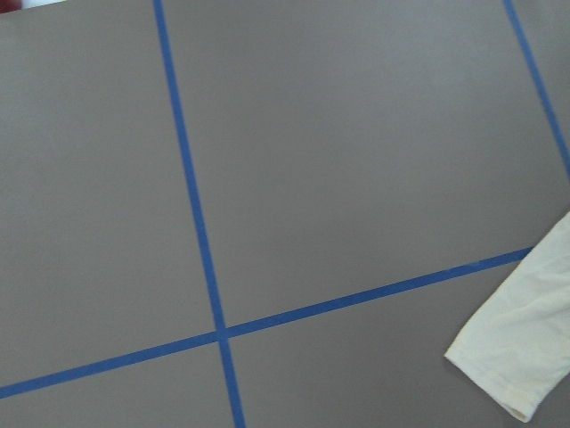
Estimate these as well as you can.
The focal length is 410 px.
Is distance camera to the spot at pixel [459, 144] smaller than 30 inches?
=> yes
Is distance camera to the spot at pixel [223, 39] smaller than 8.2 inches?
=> no
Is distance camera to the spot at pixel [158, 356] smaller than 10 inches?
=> no
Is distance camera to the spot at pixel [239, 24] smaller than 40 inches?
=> yes
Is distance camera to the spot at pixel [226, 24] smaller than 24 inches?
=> yes
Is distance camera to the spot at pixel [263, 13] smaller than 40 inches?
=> yes
